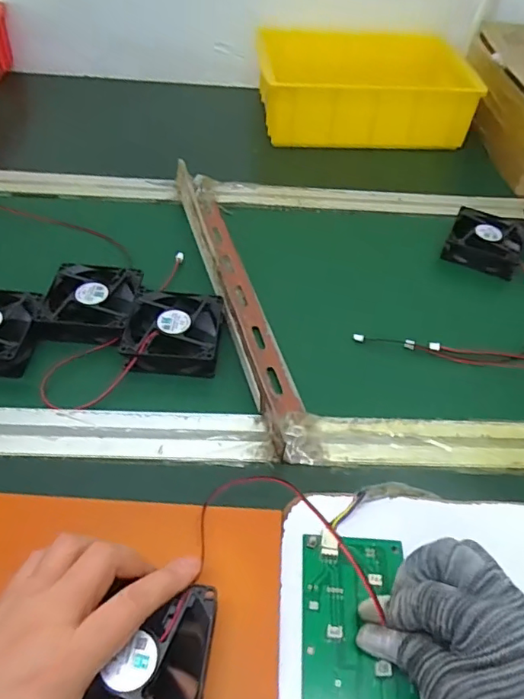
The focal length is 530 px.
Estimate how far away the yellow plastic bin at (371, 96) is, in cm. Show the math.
Endpoints: (260, 86), (486, 92)
True size: about 33.1 cm
Size in pixels = sqrt((486 - 260)^2 + (92 - 86)^2) = 226 px
Distance from the camera = focal length * true size / size in pixels = 530 * 33.1 / 226 = 77.6 cm
